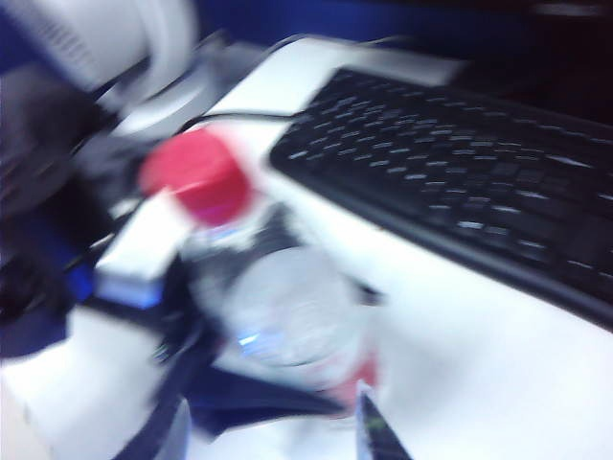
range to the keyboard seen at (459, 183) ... 35.7 centimetres
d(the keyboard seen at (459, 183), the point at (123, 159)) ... 36.2 centimetres
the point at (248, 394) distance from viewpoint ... 21.7 centimetres
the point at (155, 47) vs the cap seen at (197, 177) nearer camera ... The cap seen at (197, 177)
